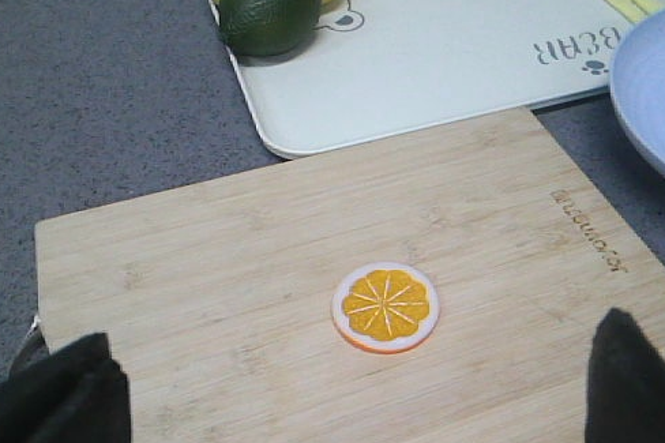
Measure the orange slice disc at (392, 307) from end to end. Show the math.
Real size ≈ 5.7 cm
Edge pixels: (331, 307), (439, 307)
Size in the image = 439 - 331 = 108 px
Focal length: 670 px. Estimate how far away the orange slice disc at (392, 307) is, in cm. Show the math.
Depth = focal length × real size / size in the image = 670 × 5.7 / 108 = 35.4 cm
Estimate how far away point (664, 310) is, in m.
0.355
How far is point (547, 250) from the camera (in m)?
0.382
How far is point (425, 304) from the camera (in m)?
0.352
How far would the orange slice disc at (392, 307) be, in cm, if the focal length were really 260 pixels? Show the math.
Depth = focal length × real size / size in the image = 260 × 5.7 / 108 = 13.7 cm
